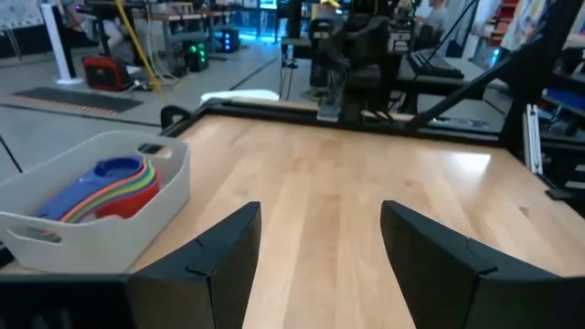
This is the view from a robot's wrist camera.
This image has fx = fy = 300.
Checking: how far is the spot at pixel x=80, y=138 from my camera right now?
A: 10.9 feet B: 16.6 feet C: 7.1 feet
C

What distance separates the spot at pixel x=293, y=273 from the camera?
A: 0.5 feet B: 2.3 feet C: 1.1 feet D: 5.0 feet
C

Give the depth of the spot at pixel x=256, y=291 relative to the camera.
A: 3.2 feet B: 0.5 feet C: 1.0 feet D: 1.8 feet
C

